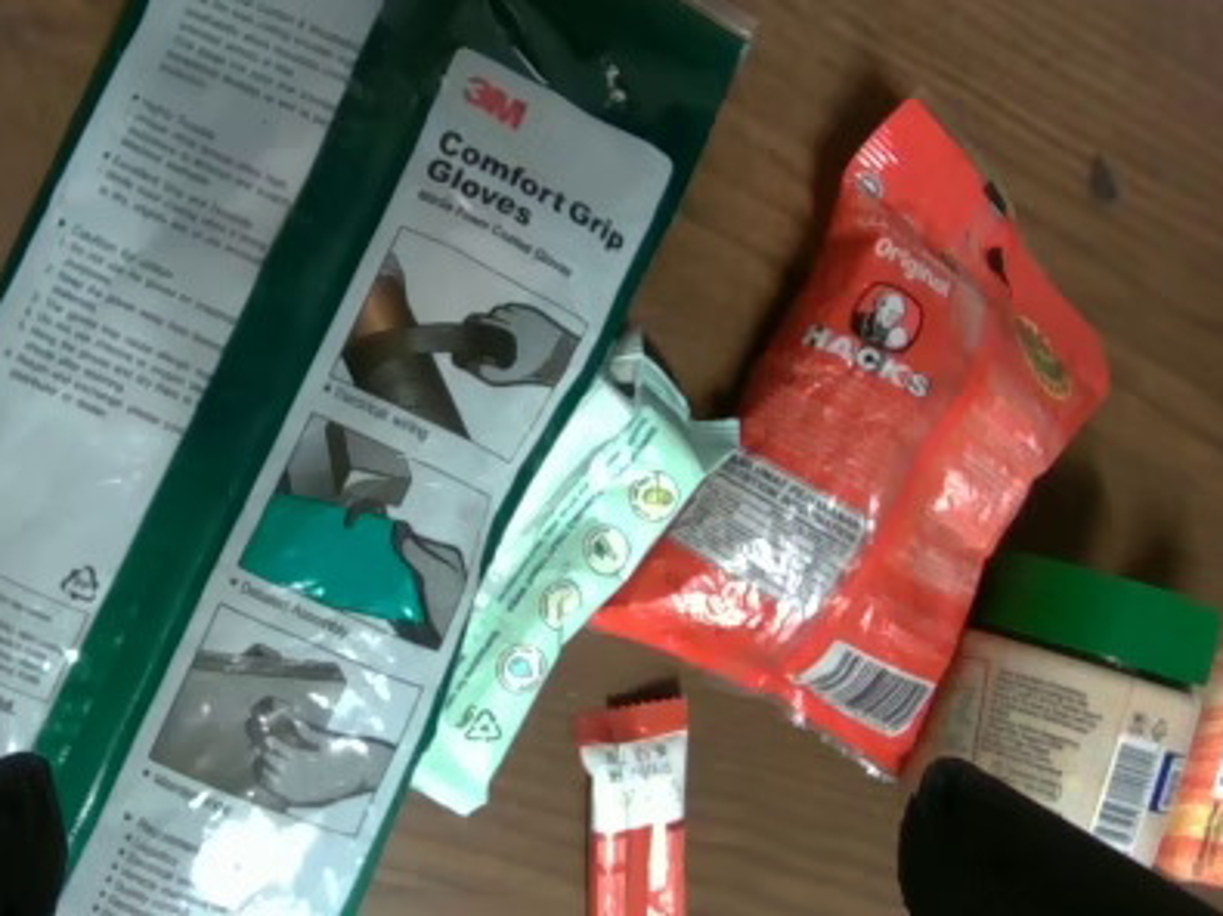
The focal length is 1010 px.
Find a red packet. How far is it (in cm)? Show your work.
Pixel: (636, 734)
Edges: (592, 855), (682, 855)
Span in pixels = 682 - 592 = 90 px
True span: about 2.7 cm
Distance from the camera = focal length * true span / span in pixels = 1010 * 2.7 / 90 = 30.3 cm
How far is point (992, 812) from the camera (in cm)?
8.0
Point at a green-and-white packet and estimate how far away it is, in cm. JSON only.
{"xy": [630, 459], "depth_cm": 25.5}
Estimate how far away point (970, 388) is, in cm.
26.3
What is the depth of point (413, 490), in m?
0.229
